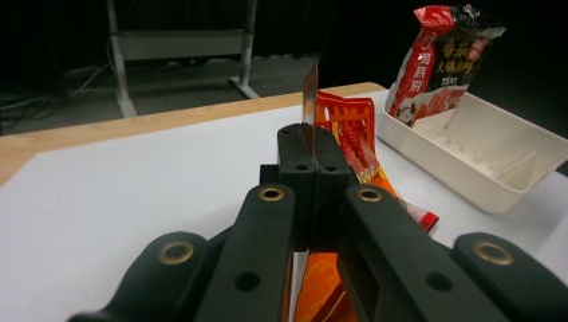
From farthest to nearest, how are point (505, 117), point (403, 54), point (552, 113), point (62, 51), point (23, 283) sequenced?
point (62, 51) → point (403, 54) → point (552, 113) → point (505, 117) → point (23, 283)

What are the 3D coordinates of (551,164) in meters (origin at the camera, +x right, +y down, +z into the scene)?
(0.374, 0.004, 0.404)

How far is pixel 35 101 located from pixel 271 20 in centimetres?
170.7

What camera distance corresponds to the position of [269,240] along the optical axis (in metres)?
0.06

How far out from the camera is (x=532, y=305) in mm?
45

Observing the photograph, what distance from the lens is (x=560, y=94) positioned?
0.83 m

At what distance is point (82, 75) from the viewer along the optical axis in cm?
171.6

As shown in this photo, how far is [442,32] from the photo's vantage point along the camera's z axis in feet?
1.30

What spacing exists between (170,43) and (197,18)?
51.5 centimetres

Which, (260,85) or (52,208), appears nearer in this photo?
(52,208)

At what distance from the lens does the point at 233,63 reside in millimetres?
2394

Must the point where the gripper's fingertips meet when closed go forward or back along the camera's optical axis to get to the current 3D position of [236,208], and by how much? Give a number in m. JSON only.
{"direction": "forward", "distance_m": 0.210}

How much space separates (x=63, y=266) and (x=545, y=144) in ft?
1.95

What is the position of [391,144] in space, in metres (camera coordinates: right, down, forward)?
(0.175, -0.028, 0.471)

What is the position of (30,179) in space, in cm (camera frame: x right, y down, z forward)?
(-26.3, 1.8, 29.9)

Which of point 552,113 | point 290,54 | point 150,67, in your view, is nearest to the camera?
point 552,113

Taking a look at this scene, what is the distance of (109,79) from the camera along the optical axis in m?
1.78

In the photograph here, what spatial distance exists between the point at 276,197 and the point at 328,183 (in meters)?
0.02

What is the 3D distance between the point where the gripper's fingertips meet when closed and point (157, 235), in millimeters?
221

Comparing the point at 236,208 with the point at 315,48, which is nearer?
the point at 236,208

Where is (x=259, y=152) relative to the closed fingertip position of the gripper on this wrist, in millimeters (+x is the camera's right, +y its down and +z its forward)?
(-39, -8, 298)

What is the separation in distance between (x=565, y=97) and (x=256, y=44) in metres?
2.10

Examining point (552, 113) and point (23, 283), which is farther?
point (552, 113)

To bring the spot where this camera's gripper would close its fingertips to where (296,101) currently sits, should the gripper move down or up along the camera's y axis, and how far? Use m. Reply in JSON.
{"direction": "up", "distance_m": 0.114}

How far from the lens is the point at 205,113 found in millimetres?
481

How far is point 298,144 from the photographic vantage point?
0.11m

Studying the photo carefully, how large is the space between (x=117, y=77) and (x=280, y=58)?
1.55 meters
